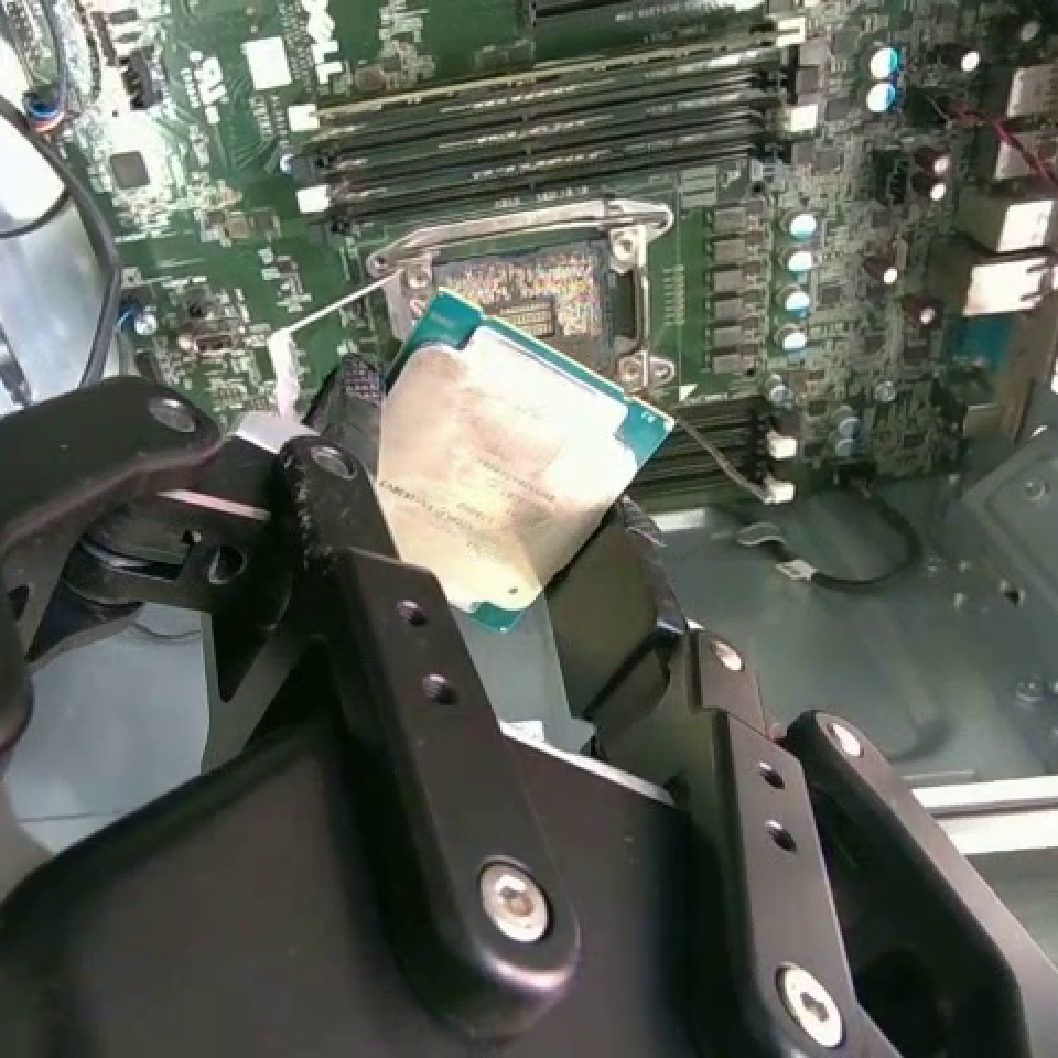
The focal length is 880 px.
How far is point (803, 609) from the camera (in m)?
0.304
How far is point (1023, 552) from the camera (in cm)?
26.5
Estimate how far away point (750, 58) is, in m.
0.256
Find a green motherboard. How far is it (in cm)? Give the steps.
Pixel: (721, 199)
Edge pixels: (122, 245), (1048, 245)
Size in pixels = 1048 - 122 = 926 px
Real size ≈ 29.6 cm
Depth = focal length * real size / size in pixels = 880 * 29.6 / 926 = 28.1 cm
